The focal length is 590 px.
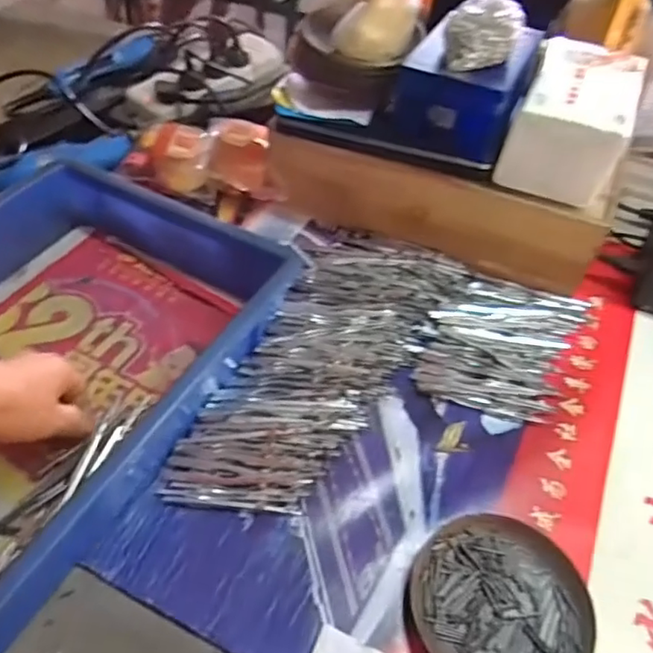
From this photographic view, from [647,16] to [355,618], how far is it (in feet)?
2.568

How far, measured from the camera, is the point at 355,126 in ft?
1.815

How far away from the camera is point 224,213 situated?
65.4cm

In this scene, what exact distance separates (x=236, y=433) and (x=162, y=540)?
94mm

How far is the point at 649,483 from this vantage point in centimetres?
47.4

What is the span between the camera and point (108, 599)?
38.8 cm

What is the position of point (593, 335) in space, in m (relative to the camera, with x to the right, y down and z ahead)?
(0.256, 0.008, 0.573)

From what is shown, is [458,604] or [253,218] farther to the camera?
[253,218]

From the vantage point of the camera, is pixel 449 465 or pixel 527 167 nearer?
pixel 449 465

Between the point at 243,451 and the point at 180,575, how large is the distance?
9.8 centimetres

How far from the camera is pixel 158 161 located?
63.6 centimetres

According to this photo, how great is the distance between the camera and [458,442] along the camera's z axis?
48.5 centimetres

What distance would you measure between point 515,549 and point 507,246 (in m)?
0.287

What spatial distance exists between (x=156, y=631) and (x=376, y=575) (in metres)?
0.150

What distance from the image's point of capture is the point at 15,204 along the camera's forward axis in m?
0.556

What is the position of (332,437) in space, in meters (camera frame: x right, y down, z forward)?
(0.005, 0.089, 0.470)

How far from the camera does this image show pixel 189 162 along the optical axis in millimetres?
632

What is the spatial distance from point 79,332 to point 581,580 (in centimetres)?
45.5

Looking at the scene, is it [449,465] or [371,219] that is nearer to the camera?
[449,465]

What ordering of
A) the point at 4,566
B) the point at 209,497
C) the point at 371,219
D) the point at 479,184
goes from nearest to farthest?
the point at 4,566 < the point at 209,497 < the point at 479,184 < the point at 371,219

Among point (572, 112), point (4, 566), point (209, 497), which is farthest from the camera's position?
point (572, 112)

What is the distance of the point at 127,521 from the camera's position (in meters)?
0.426

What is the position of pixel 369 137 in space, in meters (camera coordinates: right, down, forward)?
(0.040, -0.179, 0.561)
